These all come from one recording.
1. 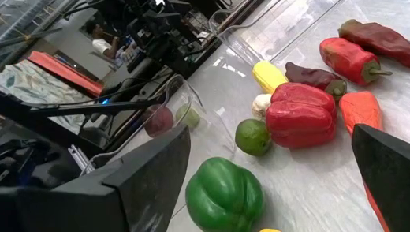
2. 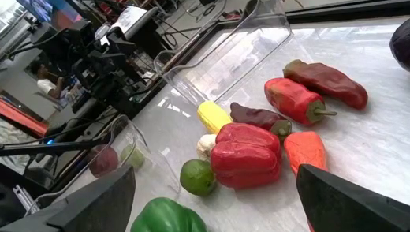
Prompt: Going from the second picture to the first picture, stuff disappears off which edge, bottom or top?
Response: Top.

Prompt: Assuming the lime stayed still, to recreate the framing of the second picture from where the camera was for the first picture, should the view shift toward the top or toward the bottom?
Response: Toward the top.

